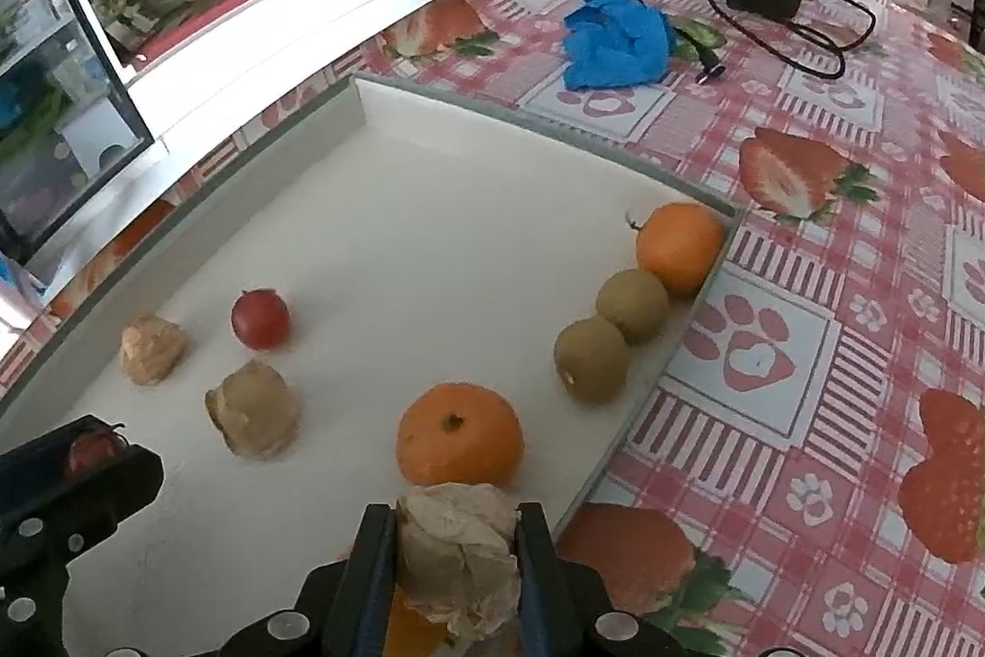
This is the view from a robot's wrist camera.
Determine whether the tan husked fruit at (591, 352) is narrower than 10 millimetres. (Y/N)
N
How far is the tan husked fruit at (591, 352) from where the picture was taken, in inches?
6.8 inches
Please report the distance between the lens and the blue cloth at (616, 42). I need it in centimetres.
30.2 centimetres
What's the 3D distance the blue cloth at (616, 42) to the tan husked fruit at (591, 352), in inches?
9.9 inches
